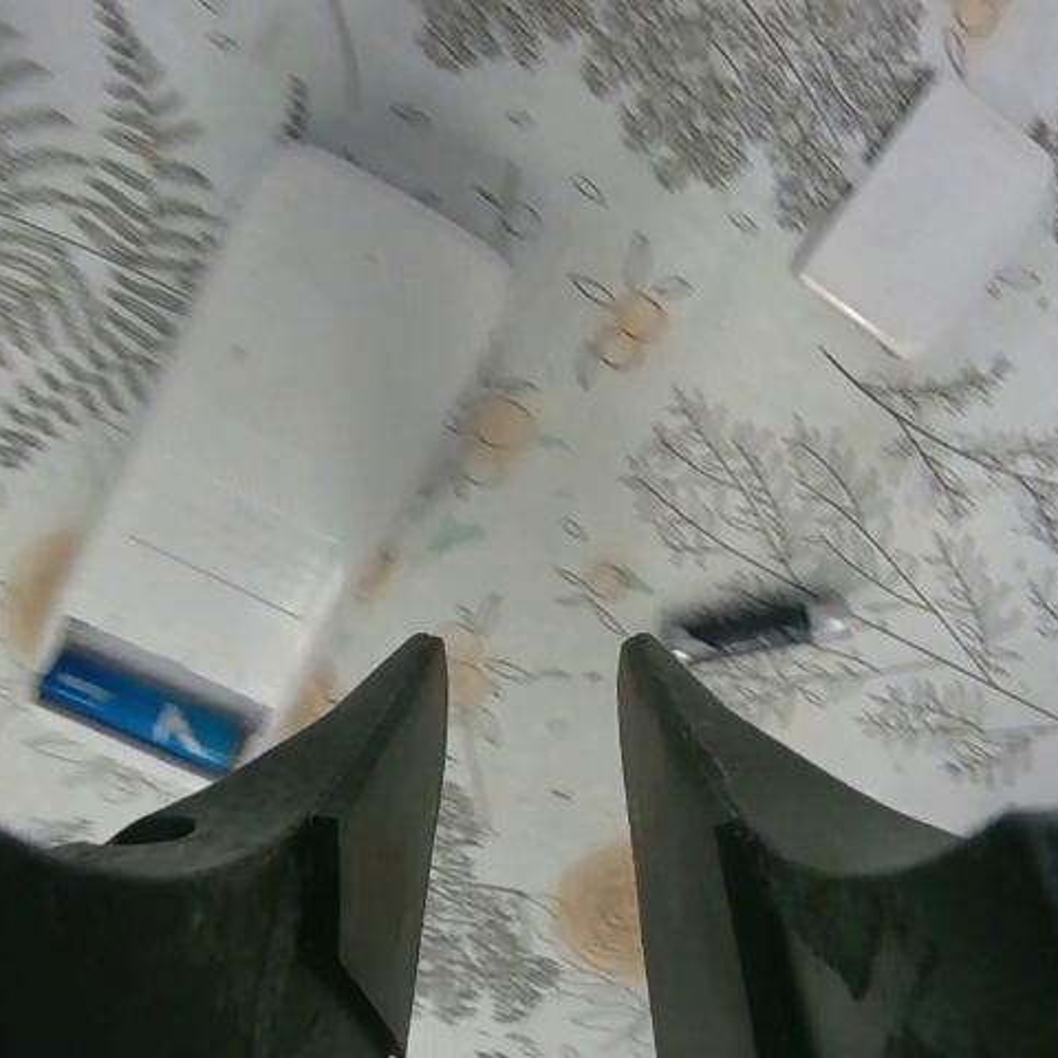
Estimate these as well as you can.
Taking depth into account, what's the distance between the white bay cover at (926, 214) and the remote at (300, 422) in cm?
13.4 cm.
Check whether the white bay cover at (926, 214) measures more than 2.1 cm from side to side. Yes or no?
Yes.
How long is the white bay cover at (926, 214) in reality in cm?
4.9 cm.
